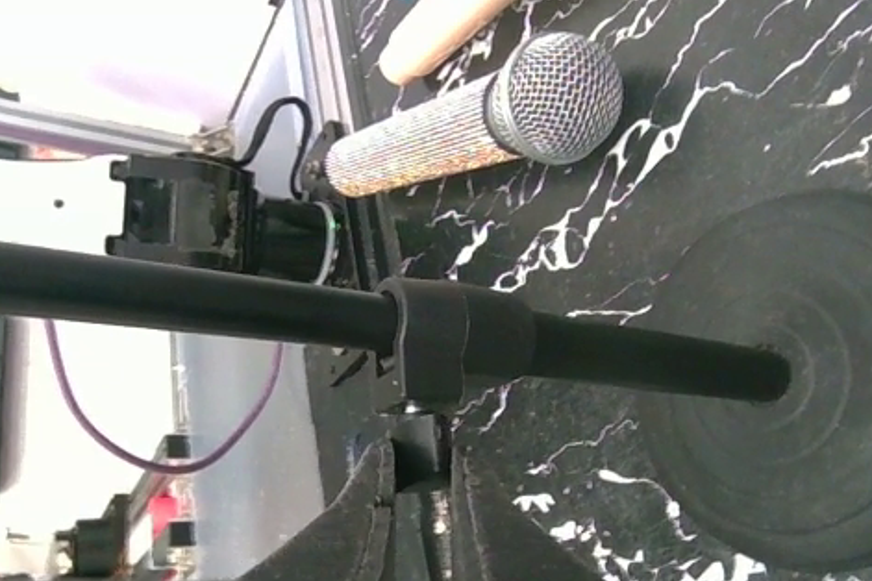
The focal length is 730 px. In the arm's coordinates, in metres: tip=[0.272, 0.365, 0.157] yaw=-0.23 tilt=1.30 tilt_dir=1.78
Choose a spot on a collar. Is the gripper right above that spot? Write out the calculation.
Collar: pixel (445, 341)
Going straight down, the gripper lands at: (803, 474)
Offset right in the image ≈ 0.008 m (measured in the arm's xy plane; from this camera angle, the point appears left of the landing spot)
Offset up in the image ≈ 0.022 m
Image right, in the arm's axes = (cos(yaw), sin(yaw)) = (cos(-0.23), sin(-0.23)) = (0.974, -0.228)
Image up, in the arm's axes = (-sin(yaw), cos(yaw)) = (0.228, 0.974)
Move = offset right × image right + offset up × image up = 0.008 × (0.974, -0.228) + 0.022 × (0.228, 0.974) = (0.013, 0.020) m
New position = tip + move = (0.272, 0.365) + (0.013, 0.020) = (0.285, 0.385) m
Length of the move = √(0.013² + 0.020²) = 0.024 m
Lined up (within 0.02 m)? 0.024 ≥ 0.02, so no
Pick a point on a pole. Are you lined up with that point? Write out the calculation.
Pole: pixel (121, 291)
Going straight down, the gripper lands at: (803, 474)
Offset right in the image ≈ -0.002 m
Offset up in the image ≈ 0.025 m
Image right, in the arm's axes = (cos(yaw), sin(yaw)) = (cos(-0.23), sin(-0.23)) = (0.974, -0.228)
Image up, in the arm's axes = (-sin(yaw), cos(yaw)) = (0.228, 0.974)
Move = offset right × image right + offset up × image up = -0.002 × (0.974, -0.228) + 0.025 × (0.228, 0.974) = (0.004, 0.025) m
New position = tip + move = (0.272, 0.365) + (0.004, 0.025) = (0.276, 0.390) m
Length of the move = √(0.004² + 0.025²) = 0.025 m
Lined up (within 0.02 m)? 0.025 ≥ 0.02, so no
